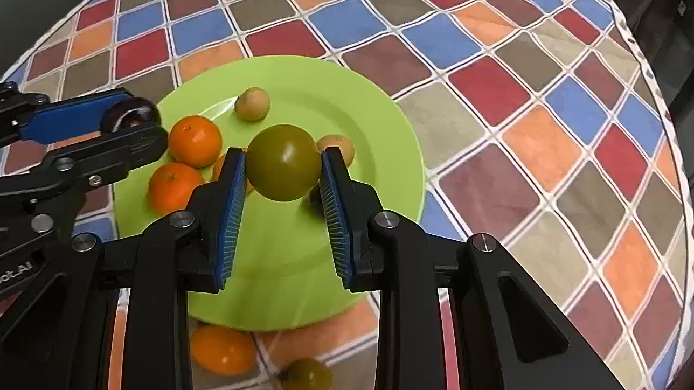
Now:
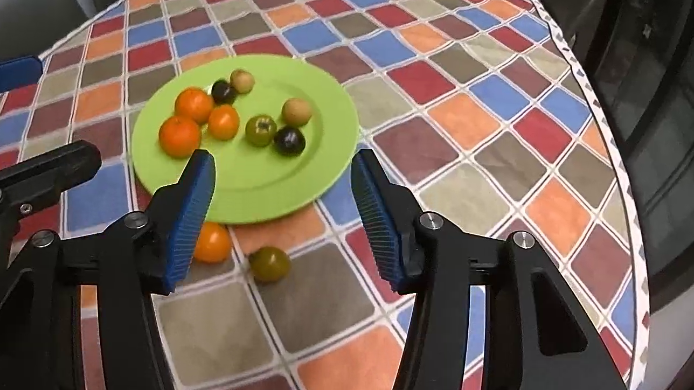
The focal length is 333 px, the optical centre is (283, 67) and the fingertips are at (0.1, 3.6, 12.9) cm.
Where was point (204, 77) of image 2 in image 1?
[208, 91]
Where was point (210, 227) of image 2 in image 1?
[227, 338]
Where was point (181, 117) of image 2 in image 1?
[177, 166]
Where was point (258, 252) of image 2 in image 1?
[291, 368]
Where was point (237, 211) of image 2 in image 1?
[263, 311]
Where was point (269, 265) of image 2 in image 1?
[306, 384]
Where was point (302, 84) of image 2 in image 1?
[339, 99]
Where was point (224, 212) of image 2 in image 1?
[245, 312]
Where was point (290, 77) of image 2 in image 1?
[322, 88]
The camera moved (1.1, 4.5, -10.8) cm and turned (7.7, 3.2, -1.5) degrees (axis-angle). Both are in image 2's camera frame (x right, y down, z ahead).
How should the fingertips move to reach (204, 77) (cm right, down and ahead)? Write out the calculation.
In image 1: (208, 91)
Lens distortion: small
Corrected for the turn = (208, 91) rotated by (-7.7, -3.2, 1.5) degrees = (185, 135)
Disparity in y = 135 - 77 = 58 px
Pixels from centre = 135 - 67 = 68 px
Depth = (focal length · move down - pixels from centre · move ahead) / disparity = (333 · 4.5 - 68 · (-10.8)) / 58 = (1498.5 - (-734.4)) / 58 = 2232.9 / 58 = 38.5 cm
Right of the camera ≈ -9.3 cm
Down from the camera ≈ 1.2 cm
From the fingertips = (right, down, depth) - fingertips = (-9.3, 1.2, 38.5) - (0.1, 3.6, 12.9) = (-9.4, -2.4, 25.6) cm
Between the fingers? no
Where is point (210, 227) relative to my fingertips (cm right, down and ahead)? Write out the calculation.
In image 1: (227, 338)
Lens distortion: too large to triangulate
Depth ≈ 21.7 cm
Right of the camera ≈ -5.3 cm
Down from the camera ≈ 11.6 cm
From the fingertips = (right, down, depth) - fingertips = (-5.3, 11.6, 21.7) - (0.1, 3.6, 12.9) = (-5.4, 8.0, 8.8) cm
Between the fingers? no
